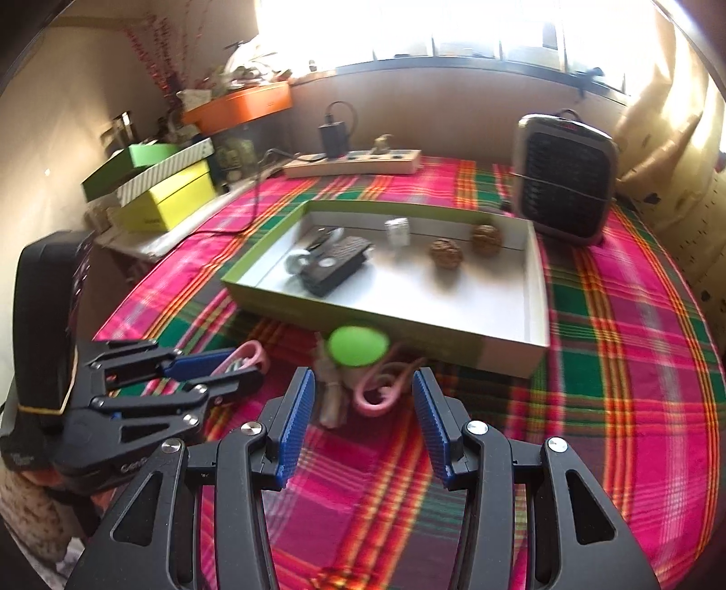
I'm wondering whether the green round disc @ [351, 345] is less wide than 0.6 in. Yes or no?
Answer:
no
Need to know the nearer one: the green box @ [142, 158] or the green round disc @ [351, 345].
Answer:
the green round disc
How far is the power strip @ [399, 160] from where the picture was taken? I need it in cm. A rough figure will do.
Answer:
40 cm
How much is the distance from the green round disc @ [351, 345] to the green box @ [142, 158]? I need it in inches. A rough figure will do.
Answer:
19 in
